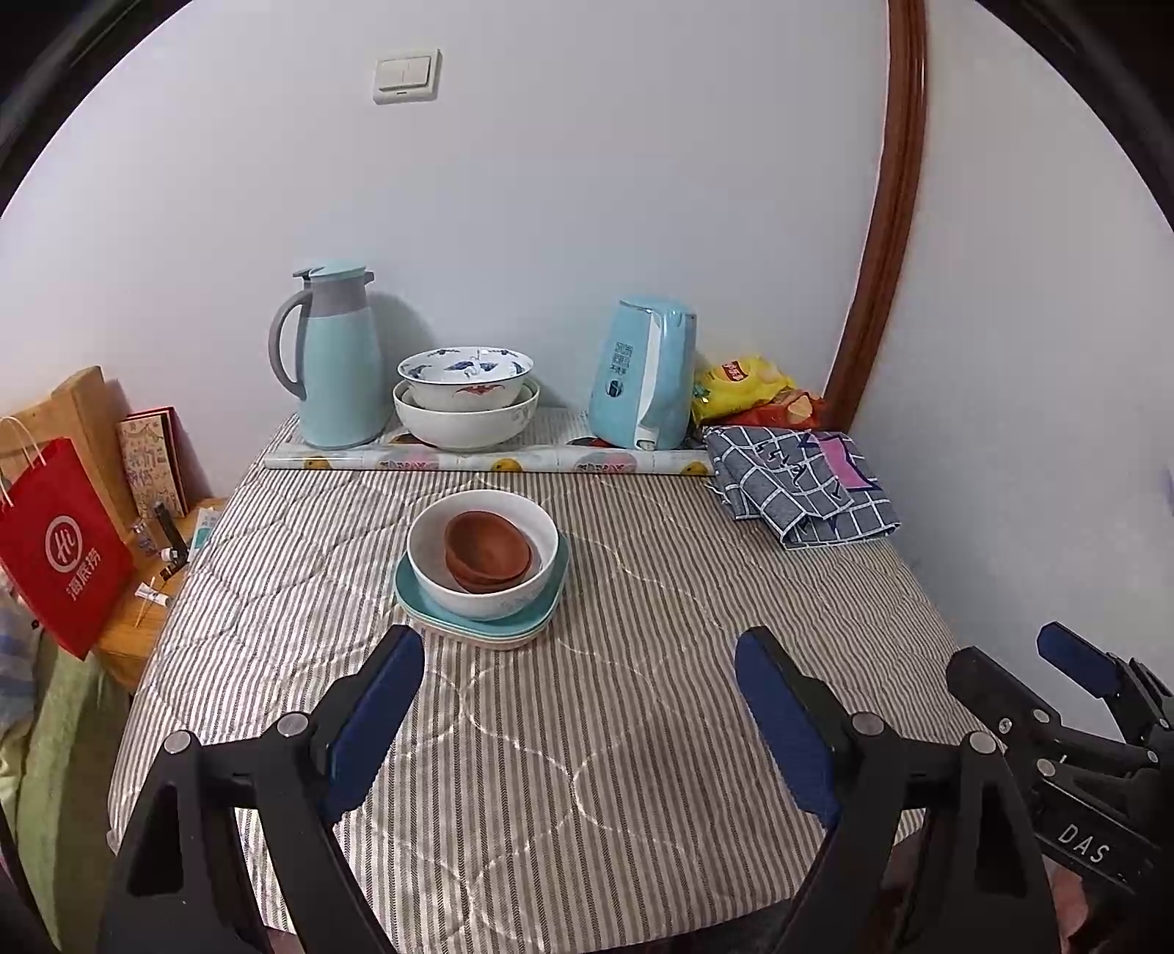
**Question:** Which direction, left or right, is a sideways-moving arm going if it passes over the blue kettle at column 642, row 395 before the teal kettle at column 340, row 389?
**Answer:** Left.

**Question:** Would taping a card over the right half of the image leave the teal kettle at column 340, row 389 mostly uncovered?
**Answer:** Yes.

